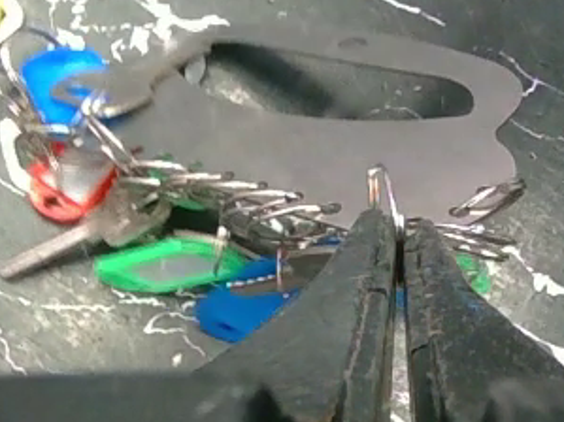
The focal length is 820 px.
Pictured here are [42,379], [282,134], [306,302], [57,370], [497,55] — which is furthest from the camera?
[497,55]

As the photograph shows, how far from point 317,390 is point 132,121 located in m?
0.190

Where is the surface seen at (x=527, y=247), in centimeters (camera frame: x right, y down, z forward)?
(8.1, 1.2, 26.2)

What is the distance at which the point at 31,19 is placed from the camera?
0.261 metres

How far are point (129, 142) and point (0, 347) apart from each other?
0.215 ft

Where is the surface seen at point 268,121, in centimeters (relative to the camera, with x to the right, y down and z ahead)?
(-0.3, -2.8, 25.9)

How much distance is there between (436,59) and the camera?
0.272 metres

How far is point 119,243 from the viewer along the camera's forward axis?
243mm

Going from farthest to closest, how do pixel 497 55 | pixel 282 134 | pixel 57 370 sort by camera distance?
pixel 497 55 → pixel 282 134 → pixel 57 370

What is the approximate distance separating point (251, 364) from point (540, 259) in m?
0.200

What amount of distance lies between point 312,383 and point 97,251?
0.584ft

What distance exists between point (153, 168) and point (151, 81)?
2.9cm

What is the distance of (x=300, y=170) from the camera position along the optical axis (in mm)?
255

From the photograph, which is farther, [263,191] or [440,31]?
[440,31]

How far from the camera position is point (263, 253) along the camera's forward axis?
0.253m

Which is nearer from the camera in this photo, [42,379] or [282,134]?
[42,379]

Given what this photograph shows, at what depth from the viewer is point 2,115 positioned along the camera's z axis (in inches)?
9.94

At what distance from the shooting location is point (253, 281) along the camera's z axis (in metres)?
0.249

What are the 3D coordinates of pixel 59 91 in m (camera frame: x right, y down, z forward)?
(-0.064, -0.036, 0.250)

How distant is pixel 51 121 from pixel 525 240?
0.151 metres

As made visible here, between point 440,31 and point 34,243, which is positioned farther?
point 440,31

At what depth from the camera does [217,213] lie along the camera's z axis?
0.828ft

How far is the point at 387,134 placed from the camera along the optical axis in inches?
10.33
